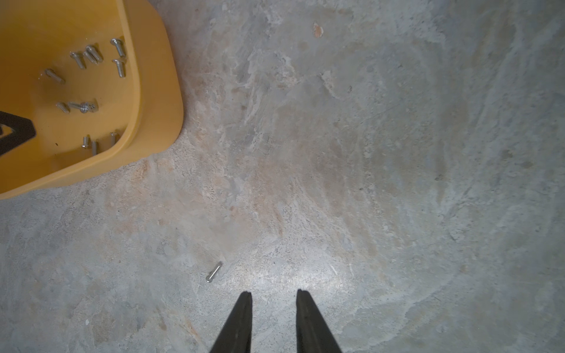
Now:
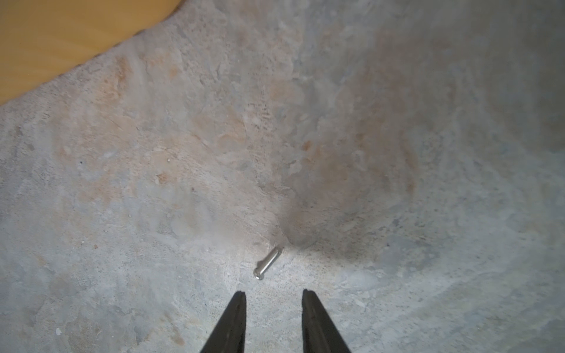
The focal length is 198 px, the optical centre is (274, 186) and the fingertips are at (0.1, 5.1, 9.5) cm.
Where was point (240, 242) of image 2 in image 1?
[200, 259]
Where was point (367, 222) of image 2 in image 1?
[263, 250]
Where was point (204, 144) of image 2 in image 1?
[183, 204]
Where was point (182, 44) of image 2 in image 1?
[174, 157]
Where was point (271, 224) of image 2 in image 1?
[216, 249]
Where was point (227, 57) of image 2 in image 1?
[195, 164]
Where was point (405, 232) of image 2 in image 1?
[281, 255]
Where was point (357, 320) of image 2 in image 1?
[264, 310]
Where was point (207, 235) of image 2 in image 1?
[182, 255]
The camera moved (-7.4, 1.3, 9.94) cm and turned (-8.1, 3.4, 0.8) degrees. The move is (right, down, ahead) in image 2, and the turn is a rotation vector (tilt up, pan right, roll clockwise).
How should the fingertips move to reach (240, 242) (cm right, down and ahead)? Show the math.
In image 1: (200, 259)
Lens distortion: small
With the camera's turn undone = (200, 259) rotated by (8.1, -3.4, -0.8) degrees = (191, 231)
Parallax in x = 191 − 240 = -49 px
Pixels from centre = 191 − 274 = -83 px
Depth = (focal length × move right − pixels from centre × move ahead) ÷ parallax = (198 × (-7.4) − (-83) × 9.94) ÷ (-49) = (-1465.2 − (-825.02)) ÷ (-49) = -640.18 ÷ (-49) = 13.1 cm
Right of the camera ≈ -2.3 cm
Down from the camera ≈ 3.5 cm
Offset = (right, down, depth) − fingertips = (-2.3, 3.5, 13.1) − (0.1, 5.1, 9.5) = (-2.4, -1.6, 3.6) cm
If I closed now, would that point be between the fingertips? no
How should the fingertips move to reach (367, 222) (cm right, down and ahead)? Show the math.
In image 1: (263, 250)
Lens distortion: small
With the camera's turn undone = (263, 250) rotated by (8.1, -3.4, -0.8) degrees = (252, 221)
Parallax in x = 252 − 367 = -115 px
Pixels from centre = 252 − 274 = -22 px
Depth = (focal length × move right − pixels from centre × move ahead) ÷ parallax = (198 × (-7.4) − (-22) × 9.94) ÷ (-115) = (-1465.2 − (-218.68)) ÷ (-115) = -1246.52 ÷ (-115) = 10.8 cm
Right of the camera = (x − centre x) × depth ÷ focal length = (367 − 274) × 10.8 ÷ 198 = 5.1 cm
Down from the camera = (y − centre y) × depth ÷ focal length = (222 − 186) × 10.8 ÷ 198 = 2.0 cm
Offset = (right, down, depth) − fingertips = (5.1, 2.0, 10.8) − (0.1, 5.1, 9.5) = (5.0, -3.1, 1.3) cm
If I closed now, would that point be between the fingertips? no
